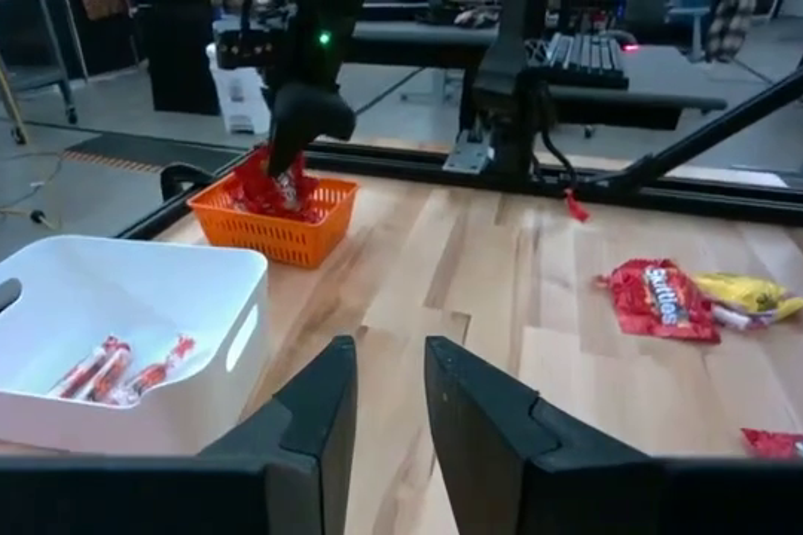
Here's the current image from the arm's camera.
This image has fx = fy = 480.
If a person nudged the red candy packet near (662,306) into line with the gripper, toward which side of the image would they nudge it? left
In the camera view, which way is the white bin near (78,290) from the red candy packet near (662,306): left or right? left
Relative position in the image: is the white bin near (78,290) right or left of the yellow candy packet near (754,302)? left
